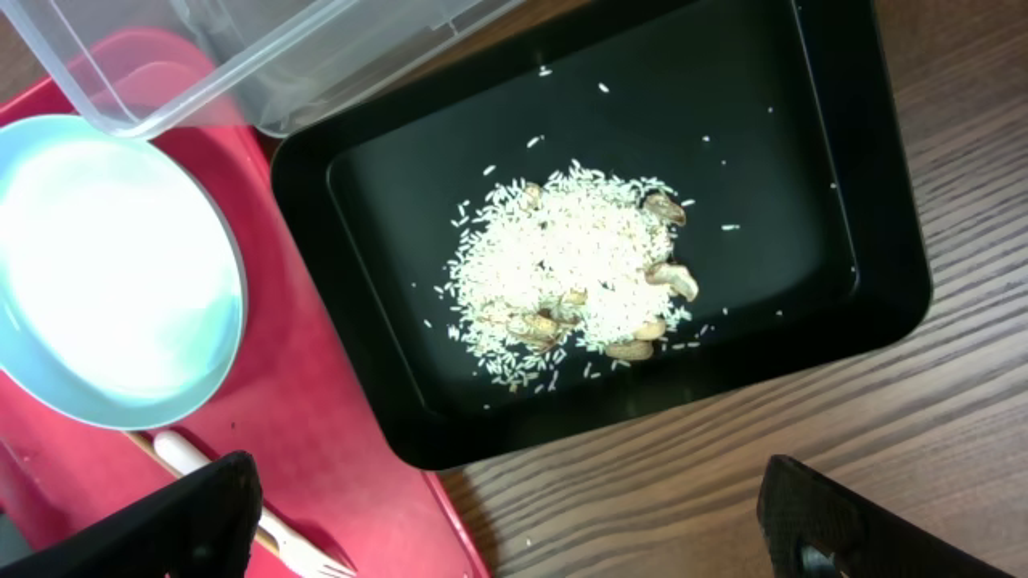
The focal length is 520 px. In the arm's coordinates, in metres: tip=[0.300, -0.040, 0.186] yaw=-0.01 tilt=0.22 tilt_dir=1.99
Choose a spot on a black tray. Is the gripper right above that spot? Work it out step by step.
Black tray: at (704, 63)
Where the gripper would land: (544, 273)
Gap right in the picture ≈ 0.075 m
Gap up in the picture ≈ 0.105 m
Picture right, in the arm's axes = (cos(yaw), sin(yaw)) = (cos(-0.01), sin(-0.01)) = (1.000, -0.010)
Picture up, in the arm's axes = (-sin(yaw), cos(yaw)) = (0.010, 1.000)
Move = gap right × picture right + gap up × picture up = 0.075 × (1.000, -0.010) + 0.105 × (0.010, 1.000) = (0.076, 0.104) m
New position = tip + move = (0.300, -0.040) + (0.076, 0.104) = (0.376, 0.064) m
Distance to move = √(0.076² + 0.104²) = 0.129 m
Lined up (within 0.02 m)? 0.129 ≥ 0.02, so no
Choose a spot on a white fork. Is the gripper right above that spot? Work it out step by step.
White fork: at (177, 448)
Where the gripper would land: (544, 273)
Gap right in the picture ≈ -0.232 m
Gap up in the picture ≈ -0.121 m
Picture right, in the arm's axes = (cos(yaw), sin(yaw)) = (cos(-0.01), sin(-0.01)) = (1.000, -0.010)
Picture up, in the arm's axes = (-sin(yaw), cos(yaw)) = (0.010, 1.000)
Move = gap right × picture right + gap up × picture up = -0.232 × (1.000, -0.010) + (-0.121) × (0.010, 1.000) = (-0.233, -0.119) m
New position = tip + move = (0.300, -0.040) + (-0.233, -0.119) = (0.067, -0.159) m
Distance to move = √((-0.233)² + (-0.119)²) = 0.262 m
Lined up (within 0.02 m)? 0.262 ≥ 0.02, so no
